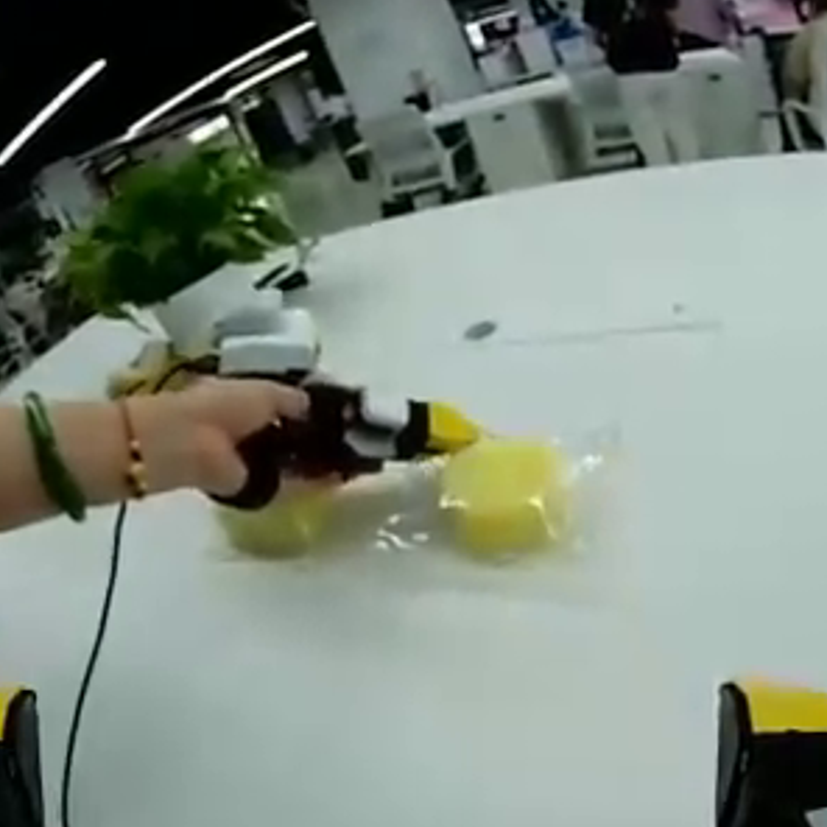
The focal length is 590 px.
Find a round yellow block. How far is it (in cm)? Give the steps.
Position in the image: (504, 487)
Edges: (442, 498), (568, 498)
Span in the image = 568 − 442 = 126 px
True span ≈ 8.0 cm
Distance = focal length × true span / span in the image = 590 × 8.0 / 126 = 37.5 cm
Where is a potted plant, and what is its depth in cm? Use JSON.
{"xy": [188, 216], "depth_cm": 76.6}
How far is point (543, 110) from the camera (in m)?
2.790
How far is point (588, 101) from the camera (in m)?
2.580
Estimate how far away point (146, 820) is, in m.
0.284
